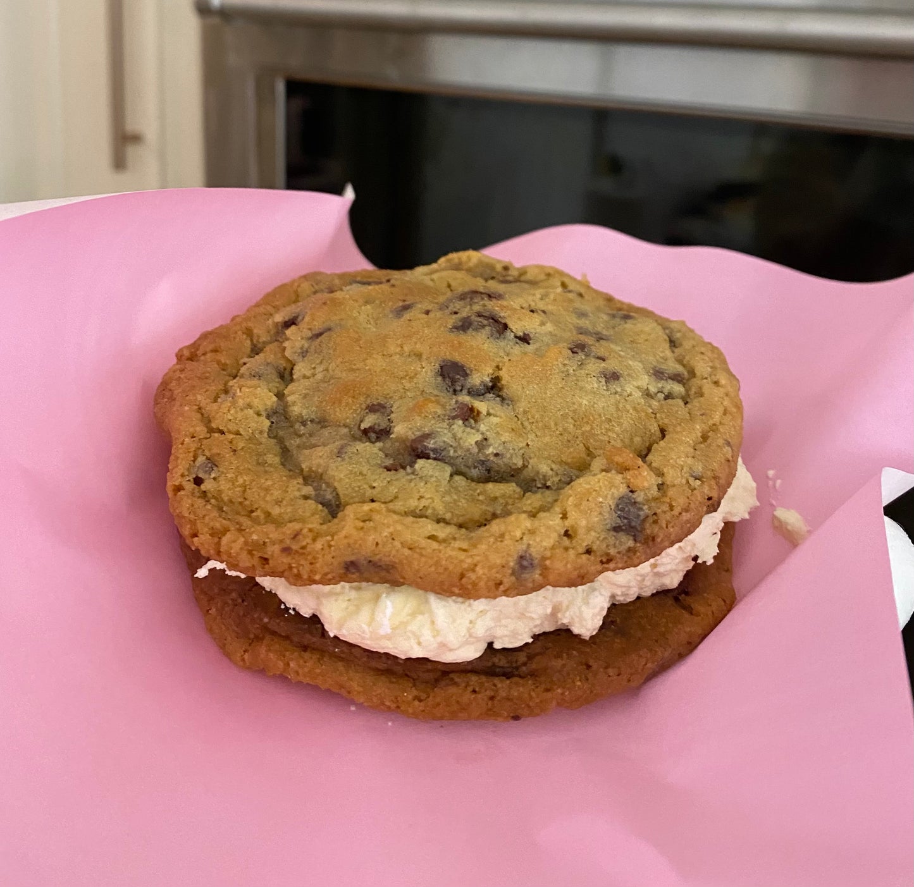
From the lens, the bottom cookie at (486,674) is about 20.4 centimeters away.
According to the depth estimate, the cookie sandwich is 19.8 centimeters from the camera.
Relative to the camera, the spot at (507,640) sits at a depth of 20.2 centimeters.
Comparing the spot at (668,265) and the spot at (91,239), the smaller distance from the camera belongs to the spot at (91,239).
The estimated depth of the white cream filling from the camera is 20.0 centimeters.
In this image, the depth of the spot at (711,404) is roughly 21.7 centimeters.
